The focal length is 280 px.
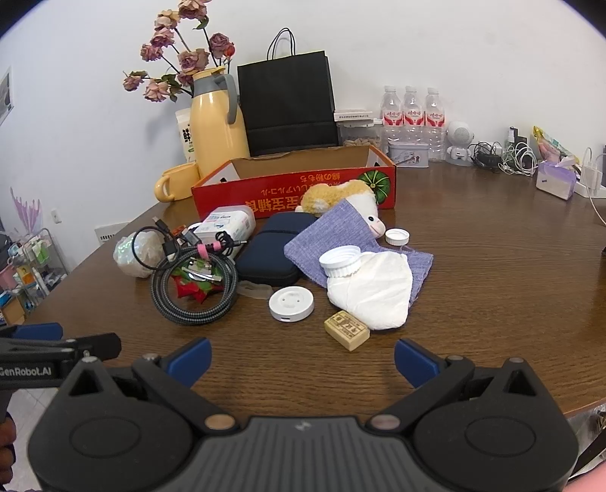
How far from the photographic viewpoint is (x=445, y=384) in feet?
0.23

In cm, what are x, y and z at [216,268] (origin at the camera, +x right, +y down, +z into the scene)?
(-9.4, -0.4, 29.2)

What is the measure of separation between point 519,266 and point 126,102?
128.0cm

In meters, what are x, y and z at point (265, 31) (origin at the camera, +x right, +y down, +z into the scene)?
(-0.118, -0.736, 0.618)

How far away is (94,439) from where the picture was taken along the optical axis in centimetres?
3.9

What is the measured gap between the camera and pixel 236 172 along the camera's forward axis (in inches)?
24.71

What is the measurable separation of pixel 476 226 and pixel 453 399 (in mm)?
371

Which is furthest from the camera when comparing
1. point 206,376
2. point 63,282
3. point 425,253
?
point 63,282

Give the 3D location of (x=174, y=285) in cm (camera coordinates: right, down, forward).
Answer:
(-15.5, 1.6, 31.2)

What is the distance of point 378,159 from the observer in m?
0.50

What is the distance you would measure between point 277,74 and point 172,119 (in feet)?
1.48

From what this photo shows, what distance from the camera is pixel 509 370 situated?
2.75 inches

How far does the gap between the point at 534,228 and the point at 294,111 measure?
0.63 m

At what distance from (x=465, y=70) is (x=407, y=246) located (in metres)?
0.73

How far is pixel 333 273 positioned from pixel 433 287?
10.2cm

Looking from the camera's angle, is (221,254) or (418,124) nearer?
(221,254)

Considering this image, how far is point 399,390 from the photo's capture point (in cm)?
17.5

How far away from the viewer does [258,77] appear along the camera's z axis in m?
0.63

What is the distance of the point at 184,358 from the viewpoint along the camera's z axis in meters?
0.10

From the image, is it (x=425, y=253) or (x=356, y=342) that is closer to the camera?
(x=356, y=342)

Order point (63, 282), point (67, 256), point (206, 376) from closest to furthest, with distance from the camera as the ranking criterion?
point (206, 376)
point (63, 282)
point (67, 256)

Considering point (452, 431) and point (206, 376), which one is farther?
point (206, 376)

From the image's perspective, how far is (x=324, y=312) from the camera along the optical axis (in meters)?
0.25
